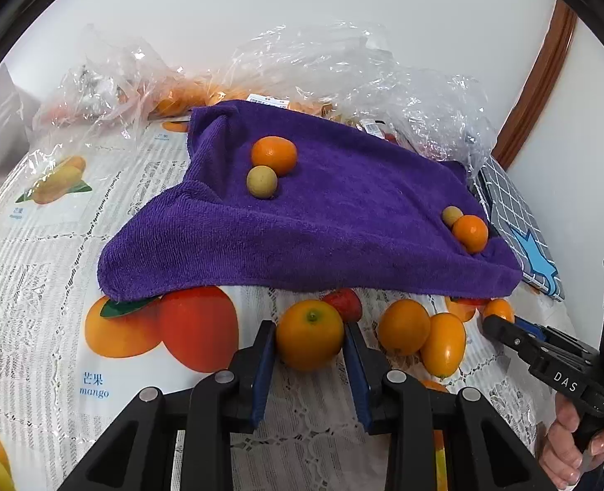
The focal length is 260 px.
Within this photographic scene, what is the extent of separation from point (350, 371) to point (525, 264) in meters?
0.355

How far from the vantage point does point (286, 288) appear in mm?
147

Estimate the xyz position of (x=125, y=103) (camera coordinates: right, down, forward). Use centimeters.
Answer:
(-18.8, -15.6, 19.1)

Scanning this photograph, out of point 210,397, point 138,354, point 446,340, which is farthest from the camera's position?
point 446,340

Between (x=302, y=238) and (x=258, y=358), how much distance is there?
0.067 m

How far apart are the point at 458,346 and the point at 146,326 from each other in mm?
174

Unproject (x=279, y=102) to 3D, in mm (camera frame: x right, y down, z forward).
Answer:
(-31, -191, 301)

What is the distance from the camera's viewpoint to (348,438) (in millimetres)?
95

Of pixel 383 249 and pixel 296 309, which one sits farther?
pixel 383 249

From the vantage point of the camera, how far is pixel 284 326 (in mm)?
107

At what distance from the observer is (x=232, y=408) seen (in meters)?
0.065

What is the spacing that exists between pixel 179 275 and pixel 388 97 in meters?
0.398

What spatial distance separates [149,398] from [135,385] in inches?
1.47

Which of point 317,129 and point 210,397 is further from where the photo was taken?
point 317,129

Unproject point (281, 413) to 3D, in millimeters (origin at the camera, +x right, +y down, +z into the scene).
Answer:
(-10, 77, 98)

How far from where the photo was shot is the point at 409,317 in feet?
0.420

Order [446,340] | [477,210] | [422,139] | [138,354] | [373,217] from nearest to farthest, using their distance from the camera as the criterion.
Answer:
[138,354]
[446,340]
[373,217]
[477,210]
[422,139]

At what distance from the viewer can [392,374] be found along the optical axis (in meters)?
0.074

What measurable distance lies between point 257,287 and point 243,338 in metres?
0.033

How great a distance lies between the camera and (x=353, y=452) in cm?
9.1

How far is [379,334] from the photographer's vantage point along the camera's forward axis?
0.134 meters

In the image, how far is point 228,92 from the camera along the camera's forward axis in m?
0.291

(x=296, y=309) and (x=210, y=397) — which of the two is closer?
(x=210, y=397)
